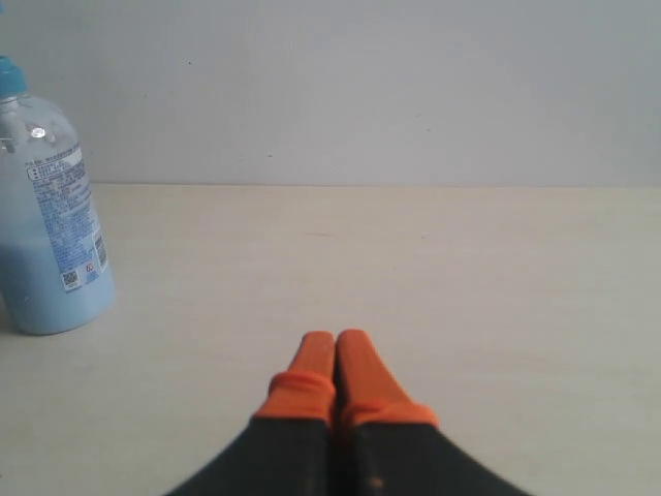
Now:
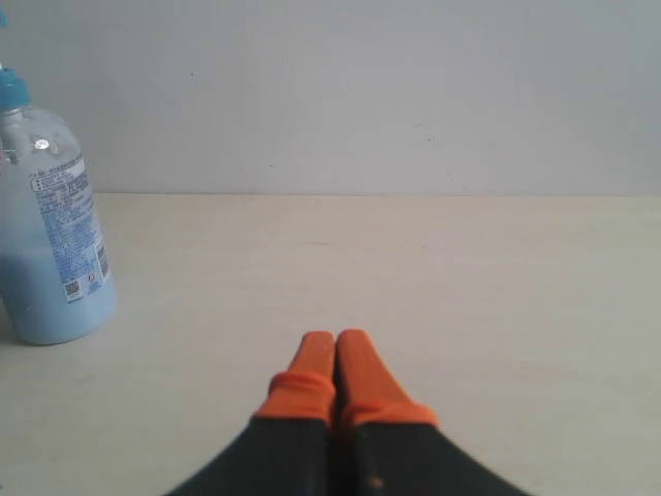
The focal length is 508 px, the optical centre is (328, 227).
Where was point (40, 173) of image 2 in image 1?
[37, 161]
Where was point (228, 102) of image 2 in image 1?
[227, 92]
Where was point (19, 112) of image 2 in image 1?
[15, 100]
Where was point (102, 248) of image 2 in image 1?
[100, 238]
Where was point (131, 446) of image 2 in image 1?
[130, 436]
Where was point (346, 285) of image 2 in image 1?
[345, 276]
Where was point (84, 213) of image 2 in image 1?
[81, 202]
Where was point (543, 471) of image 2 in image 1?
[541, 461]
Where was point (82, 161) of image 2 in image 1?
[79, 150]
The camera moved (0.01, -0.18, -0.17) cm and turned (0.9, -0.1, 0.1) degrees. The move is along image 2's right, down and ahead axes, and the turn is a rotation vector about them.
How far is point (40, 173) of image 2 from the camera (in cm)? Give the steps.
Same point in image 1: (37, 161)
Lens distortion: small
Corrected for the turn = (37, 161) rotated by (-0.9, 0.1, -0.1) degrees = (39, 170)
Disparity in y = 170 - 173 = -3 px, too small to triangulate
Estimated depth ≈ 37.7 cm
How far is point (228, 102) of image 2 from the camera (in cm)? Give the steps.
Same point in image 1: (227, 92)
Lens distortion: small
Corrected for the turn = (227, 92) rotated by (-0.9, 0.1, -0.1) degrees = (228, 101)
Disparity in y = 101 - 102 = -1 px, too small to triangulate
Estimated depth ≈ 64.8 cm
